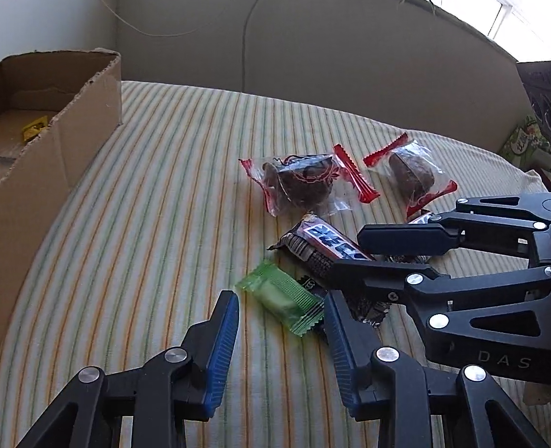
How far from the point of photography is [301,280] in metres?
0.17

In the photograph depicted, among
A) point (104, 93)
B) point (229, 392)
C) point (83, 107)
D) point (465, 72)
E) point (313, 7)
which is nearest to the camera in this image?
point (229, 392)

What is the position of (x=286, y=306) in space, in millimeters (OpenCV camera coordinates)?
(5, 41, 144)

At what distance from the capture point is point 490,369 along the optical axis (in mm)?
71

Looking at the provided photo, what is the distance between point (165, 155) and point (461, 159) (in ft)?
1.13

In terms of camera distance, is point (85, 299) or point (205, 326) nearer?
point (205, 326)

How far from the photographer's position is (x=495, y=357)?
6.9 cm

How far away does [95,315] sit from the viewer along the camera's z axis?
0.403ft

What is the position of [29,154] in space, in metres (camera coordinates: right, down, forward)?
(-0.119, -0.033, 0.104)

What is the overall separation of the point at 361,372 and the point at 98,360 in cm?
11.4

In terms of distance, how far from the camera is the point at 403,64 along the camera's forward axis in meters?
0.58

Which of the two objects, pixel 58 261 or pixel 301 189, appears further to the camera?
pixel 301 189

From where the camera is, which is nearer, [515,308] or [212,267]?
[515,308]

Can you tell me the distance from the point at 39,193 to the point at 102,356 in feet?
0.30

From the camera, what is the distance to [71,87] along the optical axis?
7.93 inches

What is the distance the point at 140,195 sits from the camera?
179 millimetres

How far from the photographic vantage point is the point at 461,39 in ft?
1.71

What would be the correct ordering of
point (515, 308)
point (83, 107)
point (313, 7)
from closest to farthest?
point (515, 308), point (83, 107), point (313, 7)

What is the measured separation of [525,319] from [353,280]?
86mm

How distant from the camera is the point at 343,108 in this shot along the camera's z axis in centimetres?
66.9

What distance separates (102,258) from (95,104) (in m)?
0.10

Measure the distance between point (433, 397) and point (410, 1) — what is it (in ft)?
2.33

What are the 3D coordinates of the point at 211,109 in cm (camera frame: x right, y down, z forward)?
(-6.0, -10.7, 26.0)
